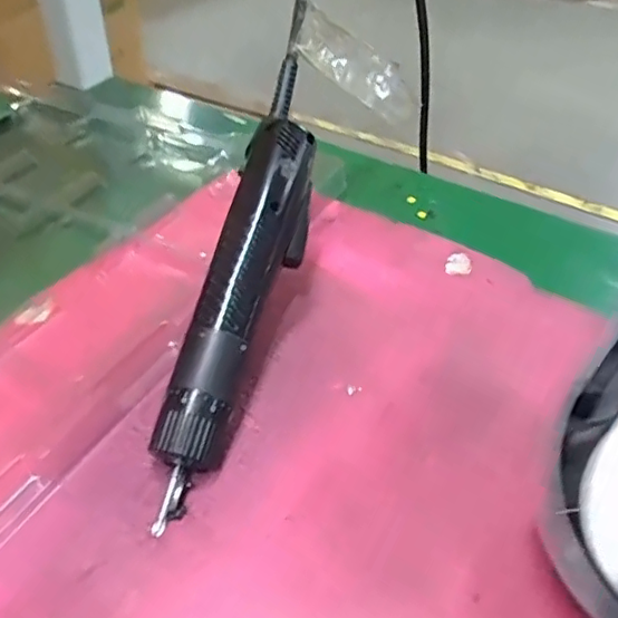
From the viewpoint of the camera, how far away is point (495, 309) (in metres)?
0.399

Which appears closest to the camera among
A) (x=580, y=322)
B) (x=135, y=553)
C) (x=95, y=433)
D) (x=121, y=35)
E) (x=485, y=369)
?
(x=135, y=553)

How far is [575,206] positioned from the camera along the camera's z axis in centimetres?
188.7

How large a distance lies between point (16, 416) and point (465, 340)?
0.247 meters

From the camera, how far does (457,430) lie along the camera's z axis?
33.2 cm

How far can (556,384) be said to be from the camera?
0.351m

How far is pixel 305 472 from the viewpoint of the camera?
0.315 metres

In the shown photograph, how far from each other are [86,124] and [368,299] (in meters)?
0.305

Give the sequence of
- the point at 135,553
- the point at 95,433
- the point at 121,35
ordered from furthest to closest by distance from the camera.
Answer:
1. the point at 121,35
2. the point at 95,433
3. the point at 135,553

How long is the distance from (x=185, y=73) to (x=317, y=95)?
1880 mm

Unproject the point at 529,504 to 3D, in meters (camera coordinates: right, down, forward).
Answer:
(0.099, 0.088, 0.297)

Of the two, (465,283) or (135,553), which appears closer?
(135,553)

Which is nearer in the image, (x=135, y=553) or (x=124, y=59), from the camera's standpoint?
(x=135, y=553)

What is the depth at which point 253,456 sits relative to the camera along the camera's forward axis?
12.69 inches

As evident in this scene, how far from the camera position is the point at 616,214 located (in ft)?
6.118

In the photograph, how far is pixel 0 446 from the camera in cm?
32.4

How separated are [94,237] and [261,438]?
0.205m

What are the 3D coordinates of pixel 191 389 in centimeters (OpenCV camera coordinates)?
(-5.5, 3.8, 30.7)

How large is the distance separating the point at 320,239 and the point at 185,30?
1816 millimetres

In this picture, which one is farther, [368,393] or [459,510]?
[368,393]

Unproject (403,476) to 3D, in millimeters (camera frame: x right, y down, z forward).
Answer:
(45, 80, 313)

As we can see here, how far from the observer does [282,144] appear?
36.6 cm

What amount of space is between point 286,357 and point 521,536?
150 mm
